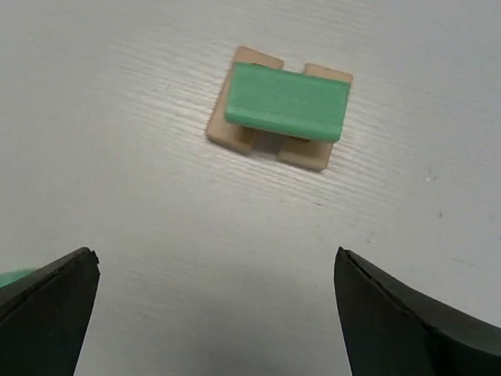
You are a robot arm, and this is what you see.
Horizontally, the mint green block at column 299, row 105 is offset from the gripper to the right.
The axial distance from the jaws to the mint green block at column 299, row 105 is 10.2 cm.
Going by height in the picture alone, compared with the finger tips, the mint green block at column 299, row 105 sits higher.
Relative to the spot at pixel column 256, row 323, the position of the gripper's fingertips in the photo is higher.
